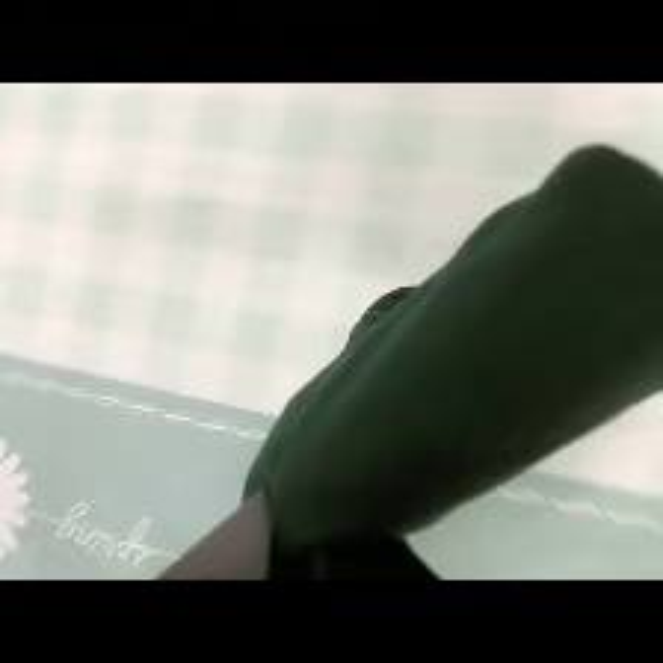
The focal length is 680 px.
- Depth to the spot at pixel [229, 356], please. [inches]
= 21.6
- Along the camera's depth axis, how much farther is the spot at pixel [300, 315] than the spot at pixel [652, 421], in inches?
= 3.3
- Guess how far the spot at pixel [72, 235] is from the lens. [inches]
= 23.6
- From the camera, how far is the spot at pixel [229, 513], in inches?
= 21.8
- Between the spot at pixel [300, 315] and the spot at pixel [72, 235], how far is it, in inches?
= 8.9
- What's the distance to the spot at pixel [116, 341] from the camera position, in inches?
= 23.1
